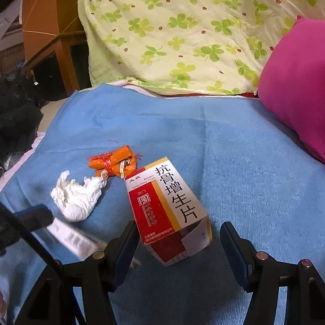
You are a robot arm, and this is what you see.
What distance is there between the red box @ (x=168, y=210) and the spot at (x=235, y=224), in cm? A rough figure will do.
8 cm.

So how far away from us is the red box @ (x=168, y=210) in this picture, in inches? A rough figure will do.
4 in.

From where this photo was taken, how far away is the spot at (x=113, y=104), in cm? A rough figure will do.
45 cm.

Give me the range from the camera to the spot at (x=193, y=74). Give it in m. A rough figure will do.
0.56 m.

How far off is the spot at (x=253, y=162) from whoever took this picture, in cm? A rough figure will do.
20 cm.

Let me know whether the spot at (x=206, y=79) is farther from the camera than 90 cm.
No.

